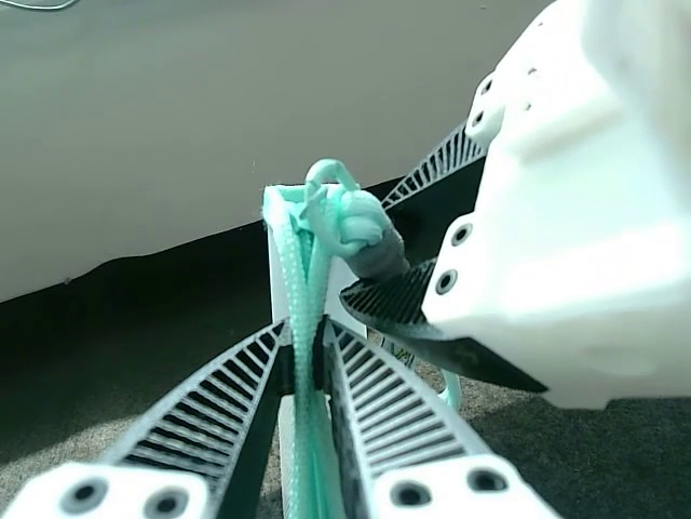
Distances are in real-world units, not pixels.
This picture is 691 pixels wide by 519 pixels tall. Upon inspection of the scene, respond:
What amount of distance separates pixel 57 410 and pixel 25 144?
192 millimetres

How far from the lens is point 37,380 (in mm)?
380

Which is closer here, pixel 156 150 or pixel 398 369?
pixel 398 369

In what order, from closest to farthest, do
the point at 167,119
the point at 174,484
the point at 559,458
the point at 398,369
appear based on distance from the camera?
the point at 174,484 < the point at 398,369 < the point at 559,458 < the point at 167,119

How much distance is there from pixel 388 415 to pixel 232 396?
0.031 m

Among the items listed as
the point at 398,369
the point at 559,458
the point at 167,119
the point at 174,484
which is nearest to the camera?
the point at 174,484

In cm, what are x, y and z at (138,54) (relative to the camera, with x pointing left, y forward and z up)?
(15.2, 35.1, 15.5)

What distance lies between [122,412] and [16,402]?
0.095 meters

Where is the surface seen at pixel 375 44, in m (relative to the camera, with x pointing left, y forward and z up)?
(-0.020, 0.415, 0.191)

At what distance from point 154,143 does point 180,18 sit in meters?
0.093

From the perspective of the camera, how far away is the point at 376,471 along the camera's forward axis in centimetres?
8.1

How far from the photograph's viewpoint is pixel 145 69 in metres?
0.355

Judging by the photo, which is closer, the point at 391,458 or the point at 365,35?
the point at 391,458

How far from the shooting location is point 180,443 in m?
0.083

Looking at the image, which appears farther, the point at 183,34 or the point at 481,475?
the point at 183,34

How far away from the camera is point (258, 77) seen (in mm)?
388

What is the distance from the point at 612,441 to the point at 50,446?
1.173 feet

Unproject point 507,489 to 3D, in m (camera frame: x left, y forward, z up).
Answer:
(-0.024, 0.074, -0.033)

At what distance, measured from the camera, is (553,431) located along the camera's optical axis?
27.6cm

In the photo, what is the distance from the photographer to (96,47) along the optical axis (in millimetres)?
341

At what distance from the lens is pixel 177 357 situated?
0.368 meters

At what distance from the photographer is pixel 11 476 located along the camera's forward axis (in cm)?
32.5

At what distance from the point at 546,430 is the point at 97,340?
340mm
